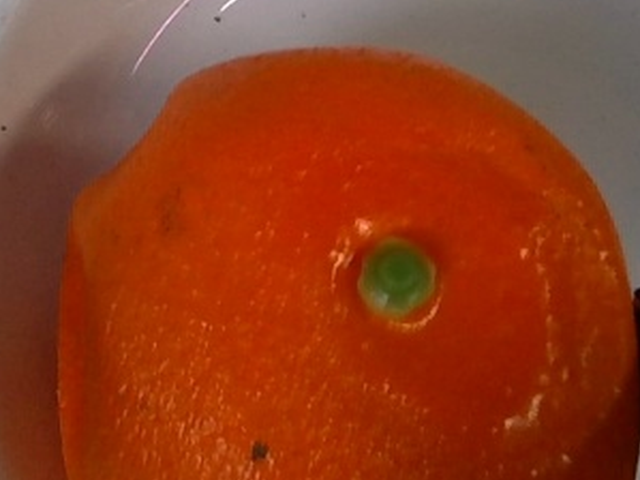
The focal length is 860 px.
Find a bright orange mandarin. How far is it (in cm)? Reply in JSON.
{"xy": [354, 418], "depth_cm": 8.4}
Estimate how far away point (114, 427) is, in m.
0.09
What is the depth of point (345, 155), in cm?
9.0
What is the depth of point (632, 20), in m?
0.16
